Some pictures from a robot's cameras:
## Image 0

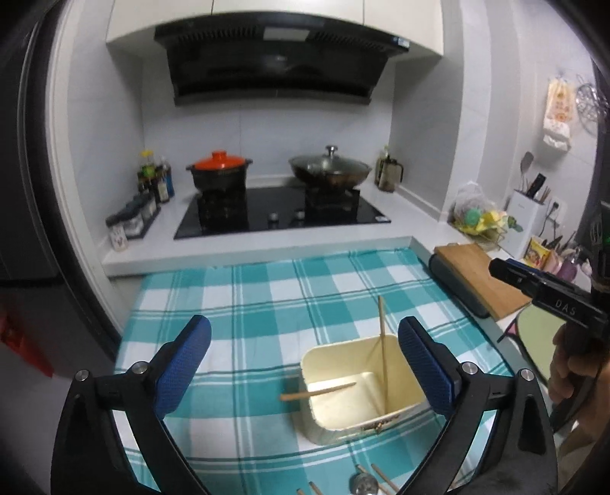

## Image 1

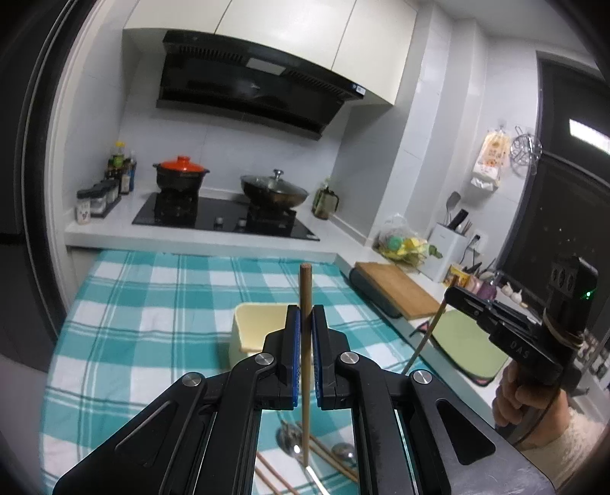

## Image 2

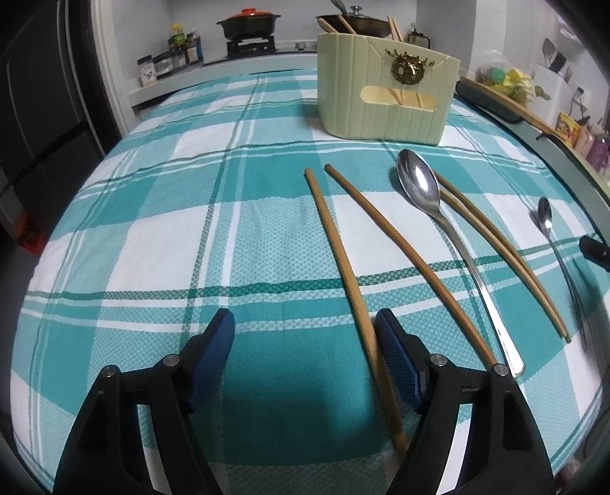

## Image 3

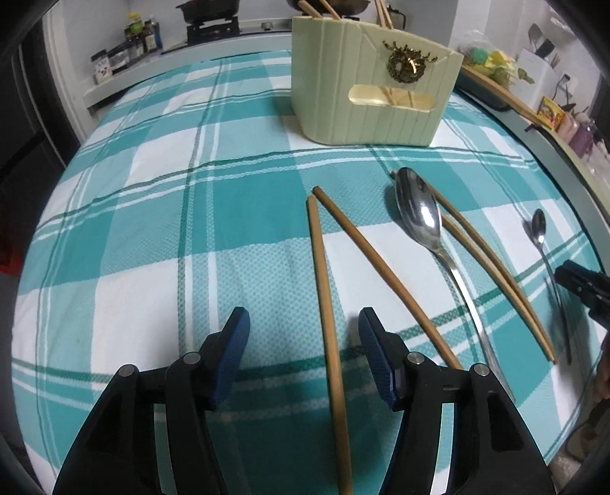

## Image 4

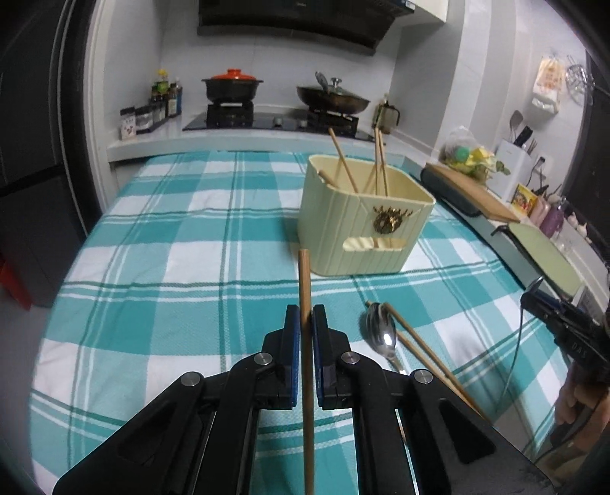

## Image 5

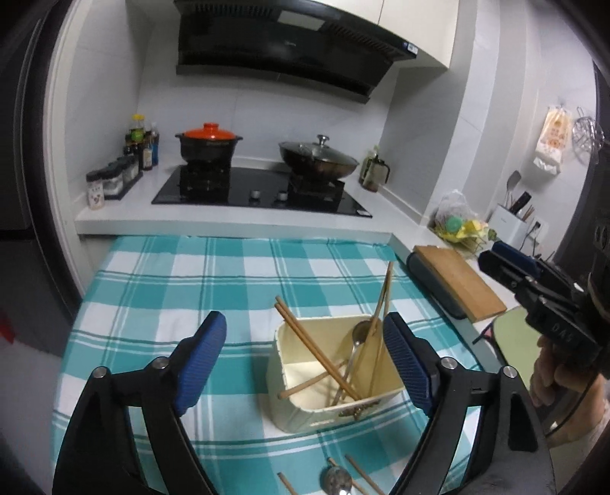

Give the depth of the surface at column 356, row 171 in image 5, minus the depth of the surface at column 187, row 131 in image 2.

94.7 centimeters

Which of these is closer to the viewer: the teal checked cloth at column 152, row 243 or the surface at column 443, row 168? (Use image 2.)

the teal checked cloth at column 152, row 243

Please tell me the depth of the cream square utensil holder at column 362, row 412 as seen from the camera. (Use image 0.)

approx. 32.5 centimeters

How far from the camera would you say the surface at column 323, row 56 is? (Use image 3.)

approx. 13.6 centimeters

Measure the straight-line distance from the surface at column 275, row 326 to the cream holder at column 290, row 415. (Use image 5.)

approx. 21.4 centimeters

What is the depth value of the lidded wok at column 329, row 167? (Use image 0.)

approx. 78.2 centimeters

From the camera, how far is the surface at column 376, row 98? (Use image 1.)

approx. 93.4 centimeters

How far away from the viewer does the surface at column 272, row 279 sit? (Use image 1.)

approx. 72.3 centimeters

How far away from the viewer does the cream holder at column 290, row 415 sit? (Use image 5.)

approx. 21.8 centimeters

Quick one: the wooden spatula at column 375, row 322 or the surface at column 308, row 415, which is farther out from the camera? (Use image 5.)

the wooden spatula at column 375, row 322

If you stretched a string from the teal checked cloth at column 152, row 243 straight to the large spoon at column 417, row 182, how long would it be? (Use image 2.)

approx. 21.3 centimeters

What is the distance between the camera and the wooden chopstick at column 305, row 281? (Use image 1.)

approx. 13.8 centimeters

